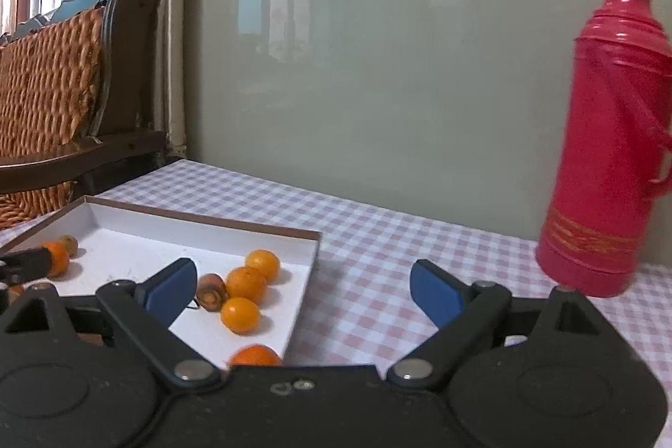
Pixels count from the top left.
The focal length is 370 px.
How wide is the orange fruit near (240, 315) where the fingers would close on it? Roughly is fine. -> 3 centimeters.
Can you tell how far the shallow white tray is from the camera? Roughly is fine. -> 42 centimeters.
